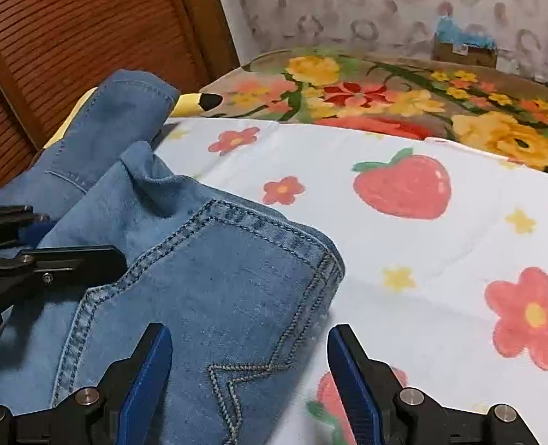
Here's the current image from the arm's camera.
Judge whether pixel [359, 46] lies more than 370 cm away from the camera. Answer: No
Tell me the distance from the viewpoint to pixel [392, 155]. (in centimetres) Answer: 28.0
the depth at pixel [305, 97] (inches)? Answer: 38.1
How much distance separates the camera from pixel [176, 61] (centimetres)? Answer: 107.2
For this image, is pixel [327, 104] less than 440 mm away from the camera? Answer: No
